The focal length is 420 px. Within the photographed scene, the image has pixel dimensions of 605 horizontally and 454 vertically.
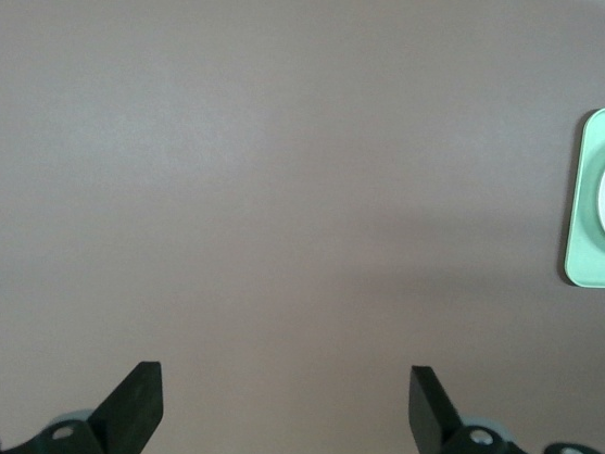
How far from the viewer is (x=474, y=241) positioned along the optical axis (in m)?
0.624

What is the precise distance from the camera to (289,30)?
589 mm

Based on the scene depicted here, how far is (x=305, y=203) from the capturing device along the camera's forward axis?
2.023ft

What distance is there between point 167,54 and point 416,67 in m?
0.351

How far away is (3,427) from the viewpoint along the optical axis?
657 mm

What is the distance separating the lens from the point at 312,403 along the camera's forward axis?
654mm

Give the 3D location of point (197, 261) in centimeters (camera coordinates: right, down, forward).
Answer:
(-15.6, 5.1, 62.7)

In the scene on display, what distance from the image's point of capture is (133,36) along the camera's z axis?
589 millimetres

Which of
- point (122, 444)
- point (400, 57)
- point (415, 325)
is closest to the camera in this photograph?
point (122, 444)

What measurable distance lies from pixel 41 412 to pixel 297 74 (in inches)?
25.33

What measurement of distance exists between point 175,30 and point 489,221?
528 millimetres

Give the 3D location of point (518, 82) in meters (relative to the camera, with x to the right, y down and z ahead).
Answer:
(0.312, -0.209, 0.598)

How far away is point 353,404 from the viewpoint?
655 mm

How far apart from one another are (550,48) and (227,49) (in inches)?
18.11

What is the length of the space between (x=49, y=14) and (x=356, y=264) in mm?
554

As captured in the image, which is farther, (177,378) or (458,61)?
(177,378)

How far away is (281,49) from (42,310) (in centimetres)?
52.1

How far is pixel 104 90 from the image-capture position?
1.961 feet

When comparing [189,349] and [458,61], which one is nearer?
[458,61]

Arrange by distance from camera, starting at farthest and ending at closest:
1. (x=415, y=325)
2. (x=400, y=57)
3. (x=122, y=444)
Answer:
(x=415, y=325) → (x=400, y=57) → (x=122, y=444)

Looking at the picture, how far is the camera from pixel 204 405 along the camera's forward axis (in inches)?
25.76

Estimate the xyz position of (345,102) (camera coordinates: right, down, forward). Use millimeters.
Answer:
(62, -177, 600)

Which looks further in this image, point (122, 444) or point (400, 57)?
point (400, 57)
